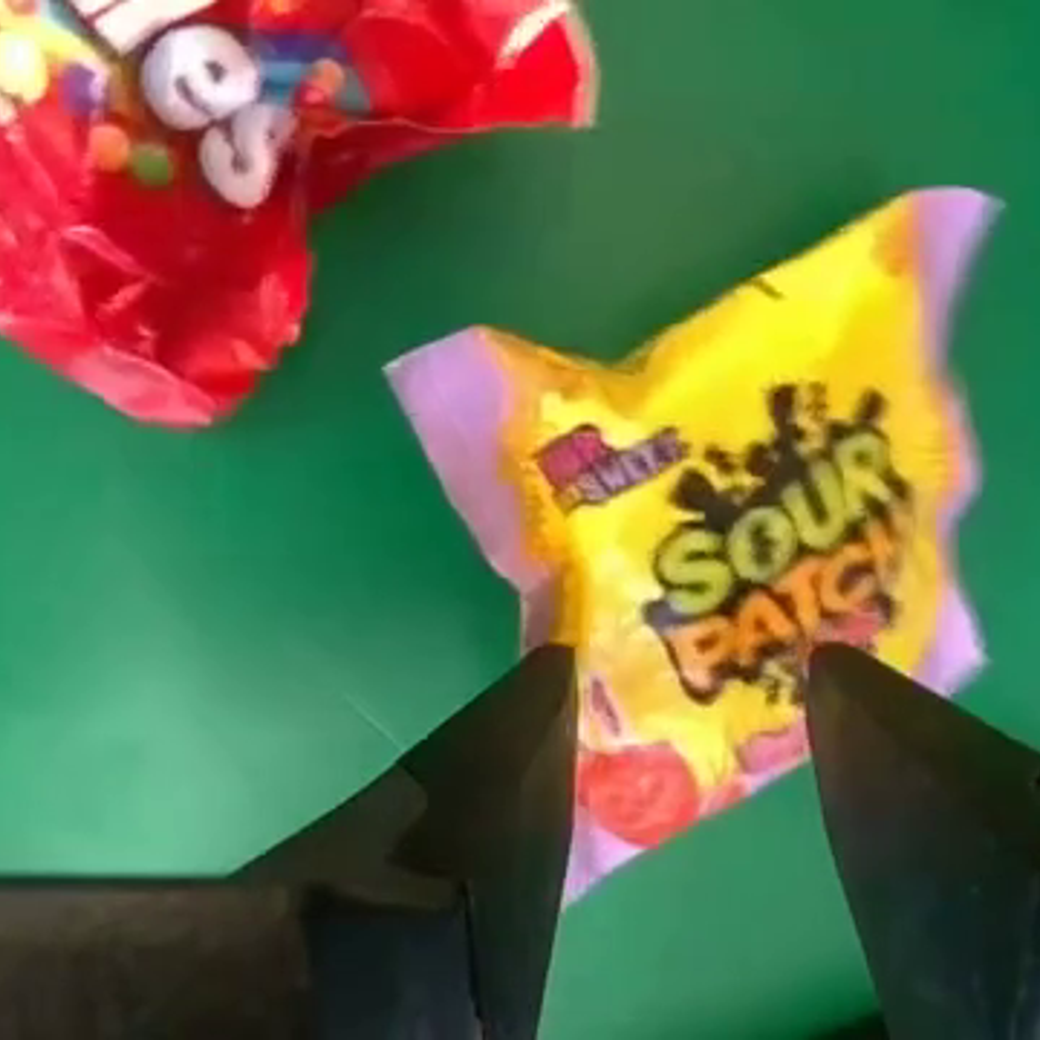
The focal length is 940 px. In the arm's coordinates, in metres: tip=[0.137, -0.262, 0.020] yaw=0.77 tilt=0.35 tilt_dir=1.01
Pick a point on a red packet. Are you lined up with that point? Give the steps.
Red packet: pixel (183, 174)
Where the gripper would land: (690, 675)
Error right in the picture ≈ -0.052 m
Error up in the picture ≈ 0.057 m
Picture right, in the arm's axes = (cos(yaw), sin(yaw)) = (cos(0.77), sin(0.77)) = (0.718, 0.696)
Picture up, in the arm's axes = (-sin(yaw), cos(yaw)) = (-0.696, 0.718)
Move = error right × picture right + error up × picture up = -0.052 × (0.718, 0.696) + 0.057 × (-0.696, 0.718) = (-0.077, 0.005) m
Goal = tip + move = (0.137, -0.262) + (-0.077, 0.005) = (0.060, -0.257) m
Length of the move = √((-0.077)² + 0.005²) = 0.077 m
Lined up (within 0.02 m)? 0.077 ≥ 0.02, so no
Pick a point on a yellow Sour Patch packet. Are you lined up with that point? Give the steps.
Yellow Sour Patch packet: pixel (758, 550)
Where the gripper would land: (690, 675)
Error right in the picture ≈ 0.007 m
Error up in the picture ≈ 0.016 m
Picture right, in the arm's axes = (cos(yaw), sin(yaw)) = (cos(0.77), sin(0.77)) = (0.718, 0.696)
Picture up, in the arm's axes = (-sin(yaw), cos(yaw)) = (-0.696, 0.718)
Move = error right × picture right + error up × picture up = 0.007 × (0.718, 0.696) + 0.016 × (-0.696, 0.718) = (-0.006, 0.016) m
Goal = tip + move = (0.137, -0.262) + (-0.006, 0.016) = (0.131, -0.246) m
Length of the move = √((-0.006)² + 0.016²) = 0.017 m
Lined up (within 0.02 m)? 0.017 < 0.02, so yes
